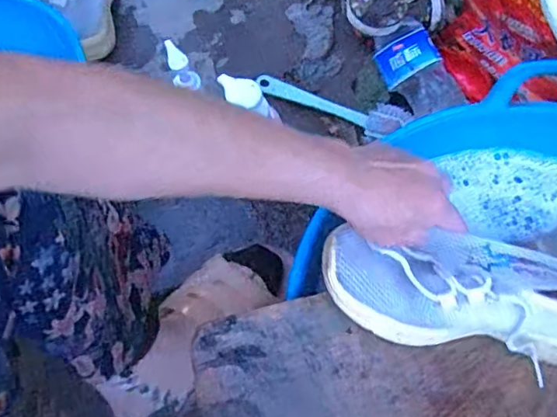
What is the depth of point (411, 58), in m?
0.658
